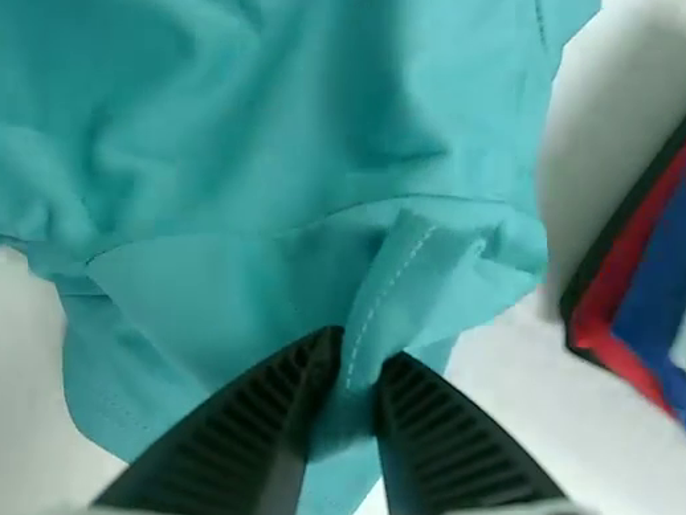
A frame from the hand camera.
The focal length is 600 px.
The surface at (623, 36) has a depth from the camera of 20.1 centimeters.
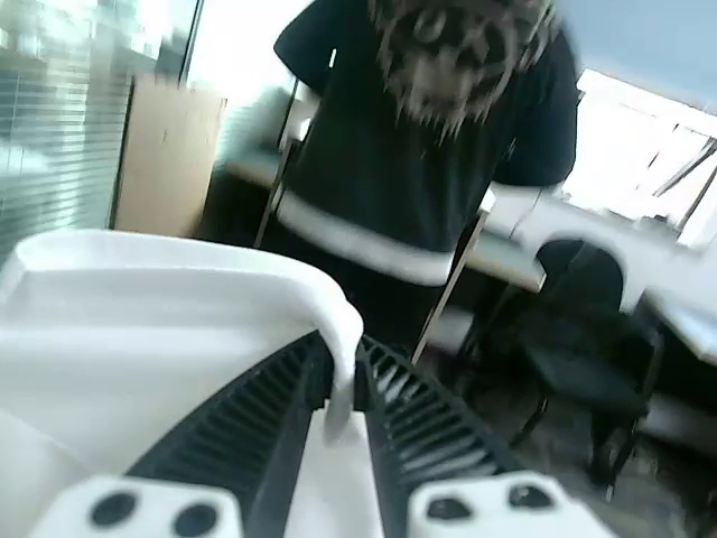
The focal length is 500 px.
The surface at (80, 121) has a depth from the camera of 91.9 centimeters.
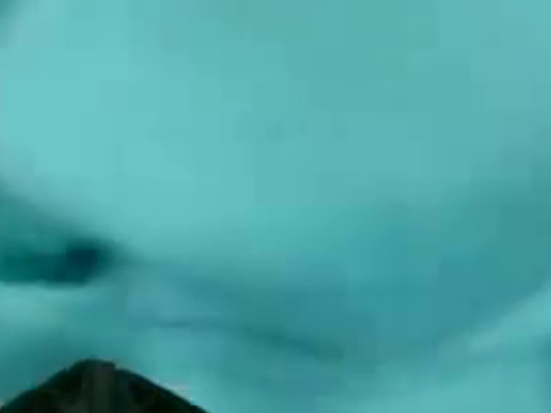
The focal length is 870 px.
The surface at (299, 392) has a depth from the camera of 15.6 centimeters.
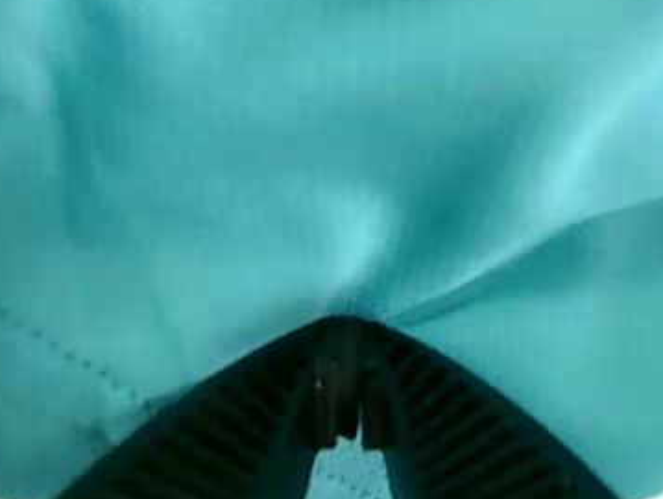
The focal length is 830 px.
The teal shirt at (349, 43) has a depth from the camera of 10.3 centimeters.
